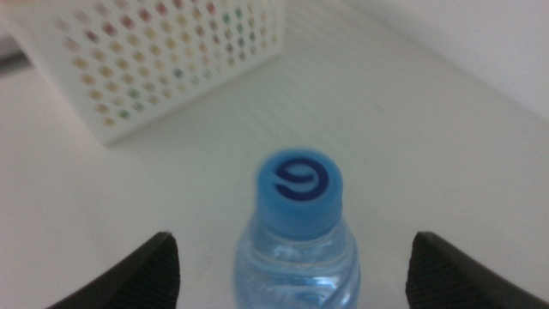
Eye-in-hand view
planar gripper move to the white basket located at [132, 55]	125 millimetres to the left and 39 millimetres up
fingertip approach offset of the white basket located at [132, 55]	230 millimetres
